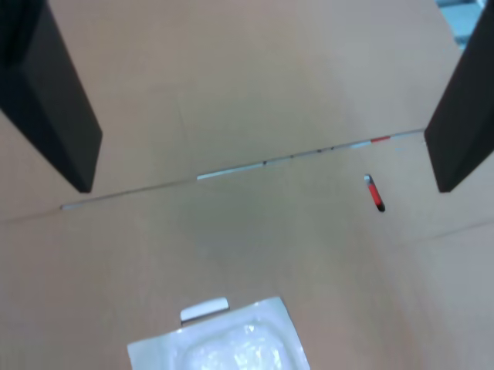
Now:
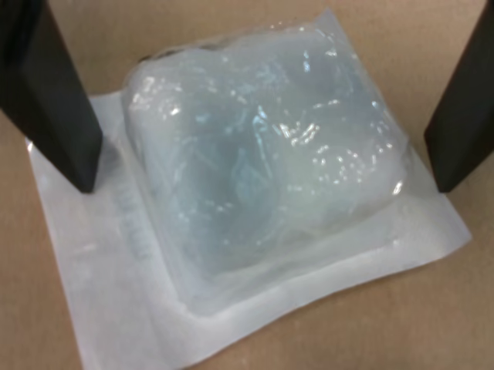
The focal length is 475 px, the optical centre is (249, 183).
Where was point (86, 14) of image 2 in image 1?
[150, 283]
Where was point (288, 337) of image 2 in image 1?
out of view
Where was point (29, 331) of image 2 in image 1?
out of view
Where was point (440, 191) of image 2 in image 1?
out of view
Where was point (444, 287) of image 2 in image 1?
out of view
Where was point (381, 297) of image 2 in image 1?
out of view
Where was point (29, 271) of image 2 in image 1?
out of view
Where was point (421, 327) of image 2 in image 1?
out of view
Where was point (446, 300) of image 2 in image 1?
out of view
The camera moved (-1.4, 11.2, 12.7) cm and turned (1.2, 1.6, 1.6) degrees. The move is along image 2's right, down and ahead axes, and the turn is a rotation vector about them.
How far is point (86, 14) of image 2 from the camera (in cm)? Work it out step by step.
Same point in image 1: (150, 283)
Lens distortion: small
With the camera's turn undone = (150, 283) rotated by (-1.2, -1.6, -1.6) degrees = (139, 297)
Disparity in y = 297 − 14 = 283 px
Pixels from centre = 297 − 183 = 114 px
Depth = (focal length × move down − pixels from centre × move ahead) / disparity = (475 × 11.2 − 114 × 12.7) / 283 = (5320 − 1447.8) / 283 = 3872.2 / 283 = 13.7 cm
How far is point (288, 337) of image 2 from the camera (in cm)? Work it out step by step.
Same point in image 1: out of view, so can't triangulate
Depth ≈ 10.3 cm
